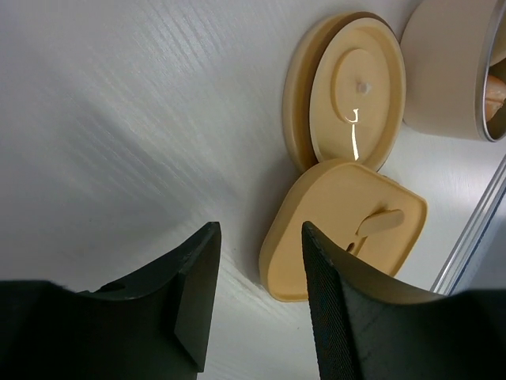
remaining TCP advance to the round lid at pixel <359, 83>: 0.101 metres
lateral correction for the round lid at pixel <359, 83>: right
